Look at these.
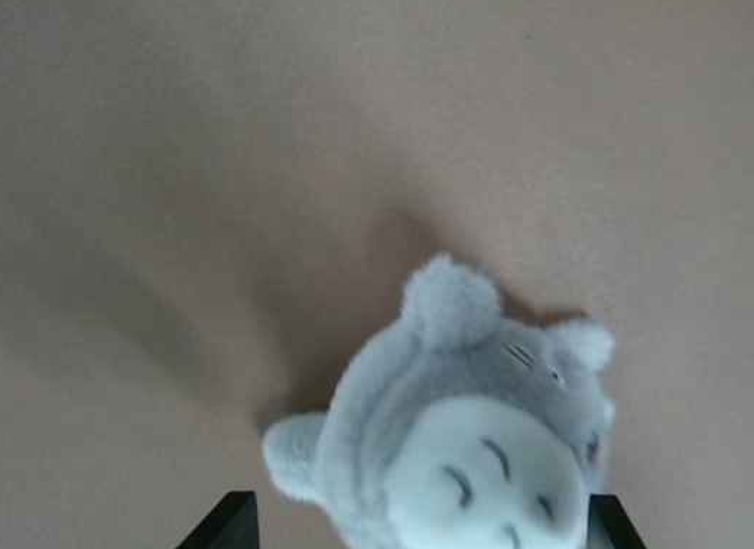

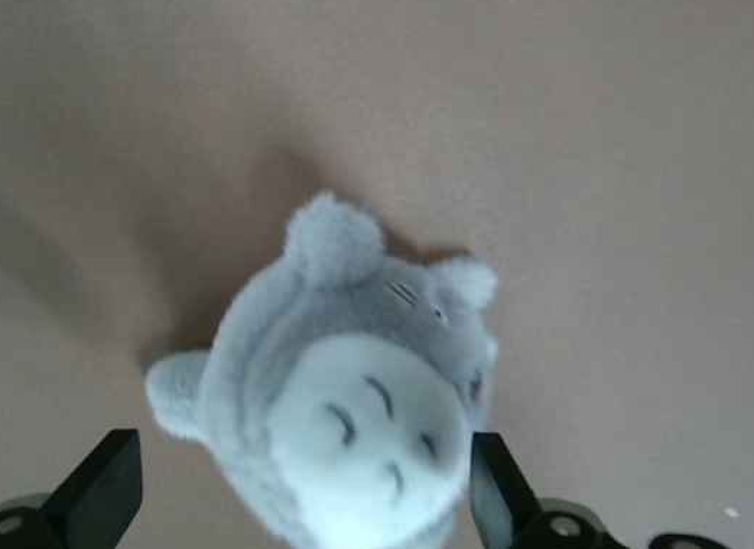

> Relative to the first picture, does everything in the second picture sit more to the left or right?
left
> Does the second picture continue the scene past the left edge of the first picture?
no
